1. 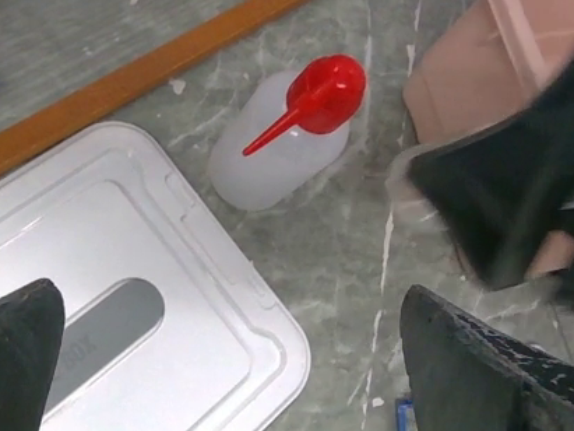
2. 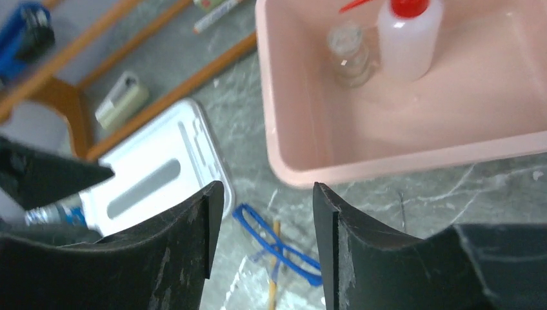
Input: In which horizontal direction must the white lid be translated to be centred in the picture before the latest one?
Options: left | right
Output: right
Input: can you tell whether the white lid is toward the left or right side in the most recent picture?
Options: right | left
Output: left
